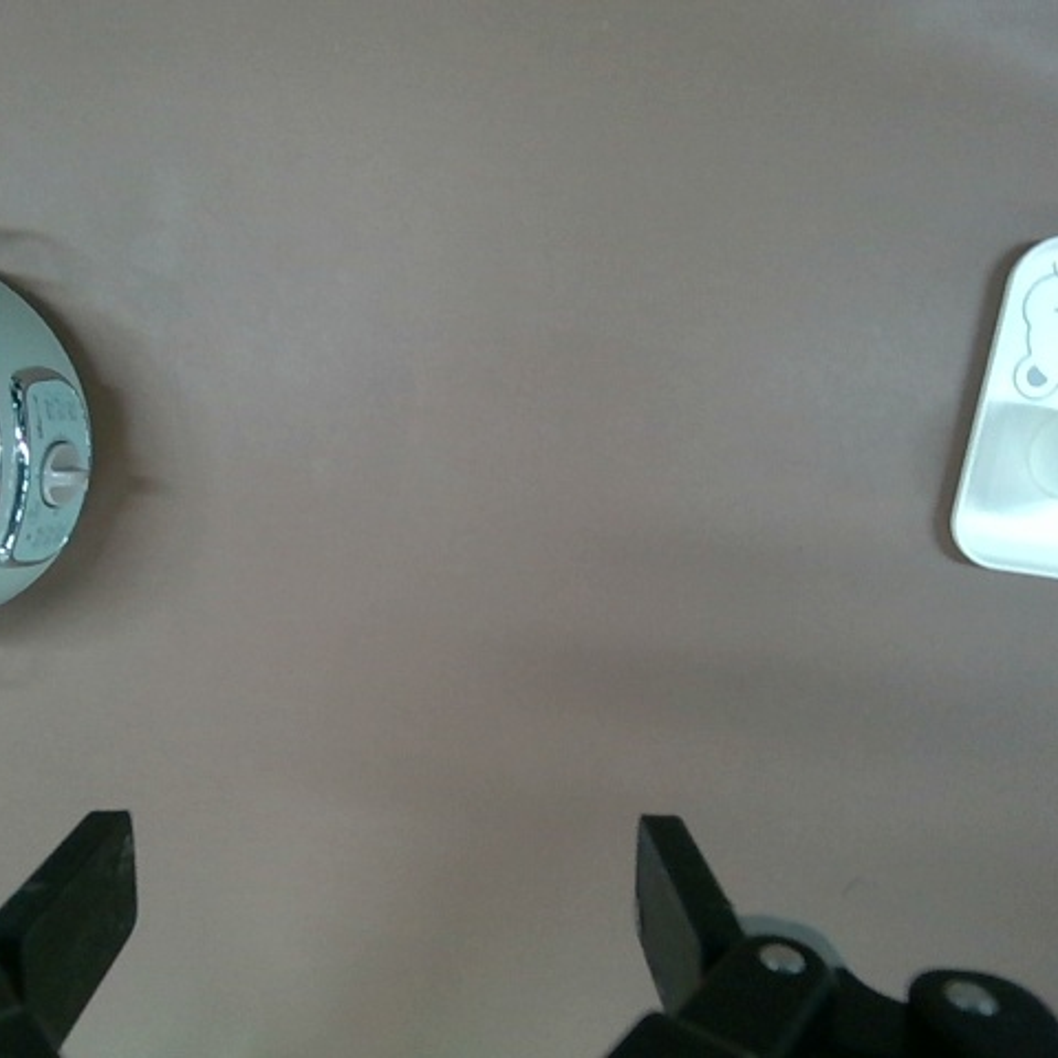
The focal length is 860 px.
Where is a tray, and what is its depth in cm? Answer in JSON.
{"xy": [1028, 472], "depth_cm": 57.9}
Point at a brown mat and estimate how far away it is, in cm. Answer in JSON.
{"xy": [391, 884], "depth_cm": 64.0}
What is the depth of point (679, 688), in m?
0.611
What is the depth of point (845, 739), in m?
0.613
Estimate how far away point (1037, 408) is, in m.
0.572
